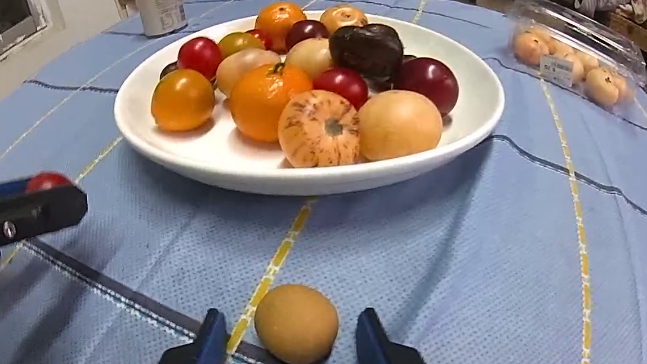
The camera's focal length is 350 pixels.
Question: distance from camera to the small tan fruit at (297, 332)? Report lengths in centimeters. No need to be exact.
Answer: 11 centimeters

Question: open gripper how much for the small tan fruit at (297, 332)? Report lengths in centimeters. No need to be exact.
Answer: 3 centimeters

